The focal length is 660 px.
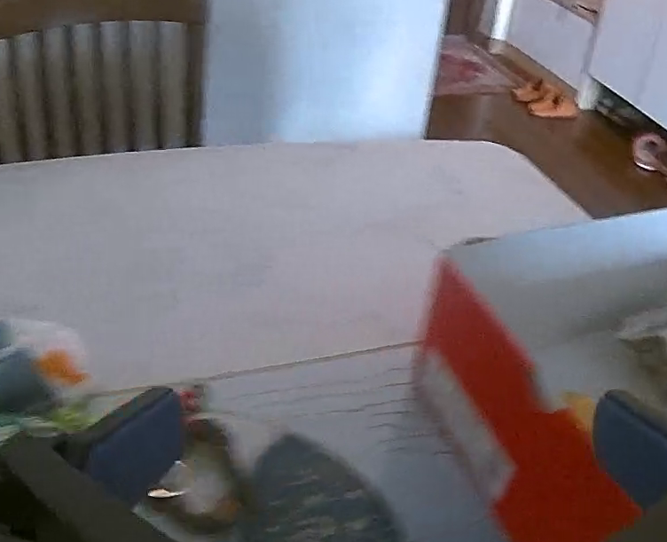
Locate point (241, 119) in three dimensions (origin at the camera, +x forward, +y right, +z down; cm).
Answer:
(139.6, -20.1, -32.4)

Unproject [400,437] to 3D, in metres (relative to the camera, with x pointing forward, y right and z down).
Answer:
(0.405, 0.041, 0.105)

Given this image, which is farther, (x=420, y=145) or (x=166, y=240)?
(x=420, y=145)

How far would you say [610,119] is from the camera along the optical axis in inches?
103.21

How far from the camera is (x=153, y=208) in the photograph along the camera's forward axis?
1.866 ft

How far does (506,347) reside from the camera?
32.6cm

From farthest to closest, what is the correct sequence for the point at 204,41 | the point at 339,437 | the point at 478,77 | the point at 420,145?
the point at 478,77 → the point at 204,41 → the point at 420,145 → the point at 339,437

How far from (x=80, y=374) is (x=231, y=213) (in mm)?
228

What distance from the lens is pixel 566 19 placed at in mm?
2649

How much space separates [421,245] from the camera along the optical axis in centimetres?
56.6

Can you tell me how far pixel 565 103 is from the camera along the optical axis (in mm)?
2625

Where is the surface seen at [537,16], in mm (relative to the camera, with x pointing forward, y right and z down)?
(2828, 937, -1189)

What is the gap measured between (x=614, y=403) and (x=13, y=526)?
11.5 cm

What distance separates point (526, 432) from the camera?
1.042 ft

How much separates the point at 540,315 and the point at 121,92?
3.187 feet

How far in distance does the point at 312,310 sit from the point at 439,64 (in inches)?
104.62

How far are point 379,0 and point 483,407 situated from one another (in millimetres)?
1165

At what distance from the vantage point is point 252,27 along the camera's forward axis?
127.2cm

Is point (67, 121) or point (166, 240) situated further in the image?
point (67, 121)

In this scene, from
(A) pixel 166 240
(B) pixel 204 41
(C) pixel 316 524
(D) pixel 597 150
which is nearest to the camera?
(C) pixel 316 524

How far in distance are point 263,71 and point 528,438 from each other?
1170 mm

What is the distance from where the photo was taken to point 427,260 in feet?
1.797

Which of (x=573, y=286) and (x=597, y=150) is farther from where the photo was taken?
(x=597, y=150)
